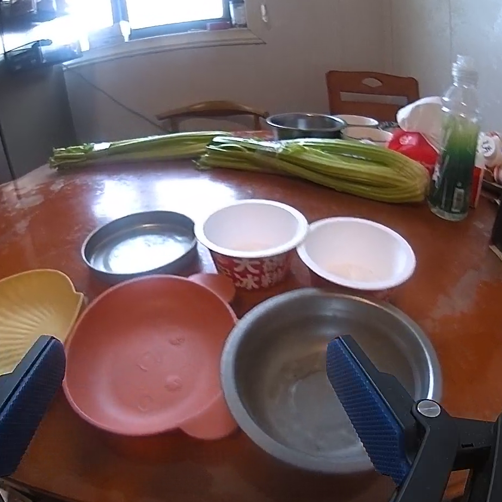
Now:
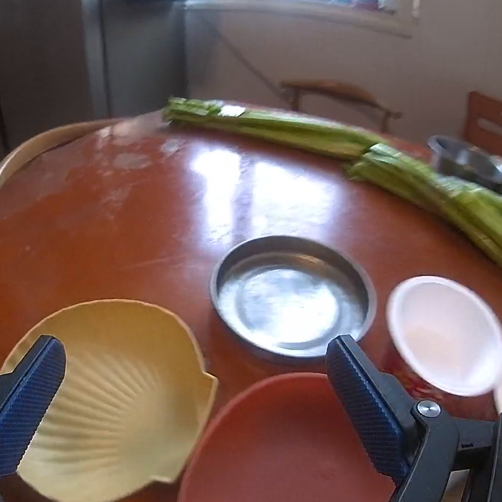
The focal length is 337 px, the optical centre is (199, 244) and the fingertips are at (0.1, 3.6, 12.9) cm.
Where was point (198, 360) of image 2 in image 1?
[72, 288]
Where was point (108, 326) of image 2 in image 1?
[15, 291]
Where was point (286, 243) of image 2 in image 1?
[138, 218]
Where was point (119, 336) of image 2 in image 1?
[23, 293]
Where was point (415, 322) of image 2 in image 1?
[227, 229]
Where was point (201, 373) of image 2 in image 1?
[74, 293]
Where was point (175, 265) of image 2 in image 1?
[67, 254]
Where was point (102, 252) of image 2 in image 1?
[14, 260]
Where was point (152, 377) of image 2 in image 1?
[47, 311]
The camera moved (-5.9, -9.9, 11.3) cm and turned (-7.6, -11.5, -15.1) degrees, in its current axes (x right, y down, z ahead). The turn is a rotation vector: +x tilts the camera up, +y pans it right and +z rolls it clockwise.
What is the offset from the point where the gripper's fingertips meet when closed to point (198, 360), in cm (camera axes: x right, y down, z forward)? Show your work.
Match in image 1: (72, 288)
Lens distortion: small
Without the rotation = (72, 288) rotated by (7.6, 11.5, 15.1) degrees = (143, 218)
Parallax in y = 218 - 360 = -142 px
Pixels from centre = 218 - 244 = -26 px
Depth = (focal length * move down - pixels from centre * move ahead) / parallax = (337 * (-9.9) - (-26) * 11.3) / (-142) = (-3336.3 - (-293.8)) / (-142) = -3042.5 / (-142) = 21.4 cm
Right of the camera ~ 0.0 cm
Down from the camera ~ 7.8 cm
From the fingertips = (right, down, depth) - fingertips = (0.0, 7.8, 21.4) - (0.1, 3.6, 12.9) = (-0.1, 4.2, 8.5) cm
Between the fingers? no
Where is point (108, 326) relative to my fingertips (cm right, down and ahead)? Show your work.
Match in image 1: (15, 291)
Lens distortion: significant, but it mostly cancels in the depth
Without the rotation = (15, 291) rotated by (7.6, 11.5, 15.1) degrees = (95, 207)
Parallax in y = 207 - 326 = -119 px
Pixels from centre = 207 - 244 = -37 px
Depth = (focal length * move down - pixels from centre * move ahead) / parallax = (337 * (-9.9) - (-37) * 11.3) / (-119) = (-3336.3 - (-418.1)) / (-119) = -2918.2 / (-119) = 24.5 cm
Right of the camera ~ -6.9 cm
Down from the camera ~ 6.3 cm
From the fingertips = (right, down, depth) - fingertips = (-6.9, 6.3, 24.5) - (0.1, 3.6, 12.9) = (-7.0, 2.7, 11.6) cm
Between the fingers? no
